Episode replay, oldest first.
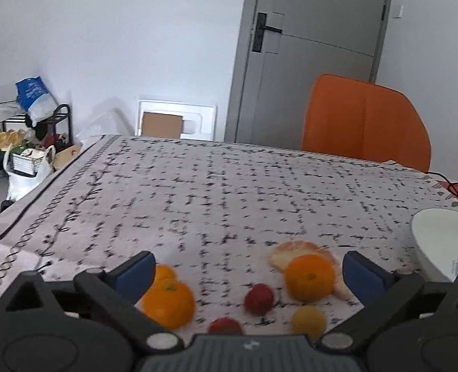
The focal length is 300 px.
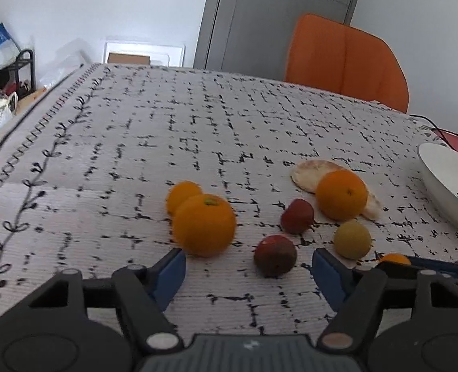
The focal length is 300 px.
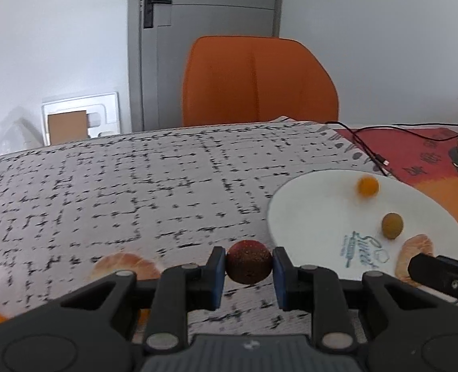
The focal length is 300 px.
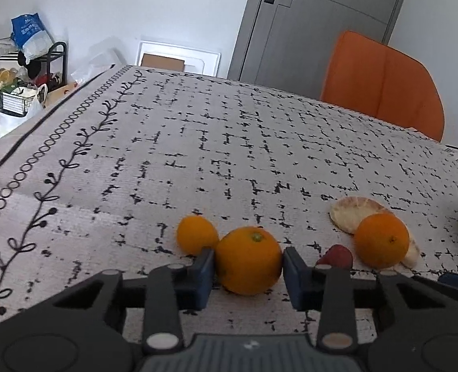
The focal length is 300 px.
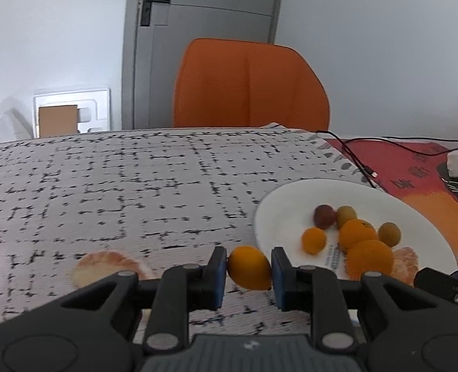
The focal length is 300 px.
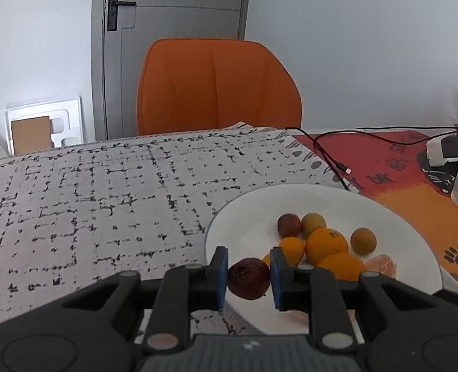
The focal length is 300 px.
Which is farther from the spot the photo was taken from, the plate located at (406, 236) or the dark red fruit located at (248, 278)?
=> the plate
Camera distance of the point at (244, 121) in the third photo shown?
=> 31.4 inches
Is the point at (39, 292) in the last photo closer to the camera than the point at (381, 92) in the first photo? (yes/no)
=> yes
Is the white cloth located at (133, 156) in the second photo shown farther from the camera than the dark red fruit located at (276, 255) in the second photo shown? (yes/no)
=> yes
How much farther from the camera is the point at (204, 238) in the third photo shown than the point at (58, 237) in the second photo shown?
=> 4.7 inches
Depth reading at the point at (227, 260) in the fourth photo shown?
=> 5.7 inches
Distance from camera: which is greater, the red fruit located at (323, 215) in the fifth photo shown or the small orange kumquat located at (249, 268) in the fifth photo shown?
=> the red fruit
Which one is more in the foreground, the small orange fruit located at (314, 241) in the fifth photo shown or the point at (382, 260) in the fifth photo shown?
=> the point at (382, 260) in the fifth photo shown
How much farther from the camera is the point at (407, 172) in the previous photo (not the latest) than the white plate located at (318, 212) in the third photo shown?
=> 7.8 inches
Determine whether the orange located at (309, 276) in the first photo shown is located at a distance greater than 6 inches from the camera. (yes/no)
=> yes
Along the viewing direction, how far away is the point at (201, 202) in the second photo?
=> 6.8 inches
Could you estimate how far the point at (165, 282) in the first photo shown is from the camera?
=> 8.0 inches
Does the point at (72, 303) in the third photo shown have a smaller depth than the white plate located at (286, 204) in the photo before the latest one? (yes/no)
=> yes
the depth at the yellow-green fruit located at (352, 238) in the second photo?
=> 7.5 inches
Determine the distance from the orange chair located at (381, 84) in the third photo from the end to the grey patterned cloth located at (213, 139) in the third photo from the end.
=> 27.7 inches
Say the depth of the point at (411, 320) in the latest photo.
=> 2.3 inches
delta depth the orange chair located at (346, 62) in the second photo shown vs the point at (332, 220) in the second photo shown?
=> 22.8 inches
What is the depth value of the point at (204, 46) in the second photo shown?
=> 61.5 inches
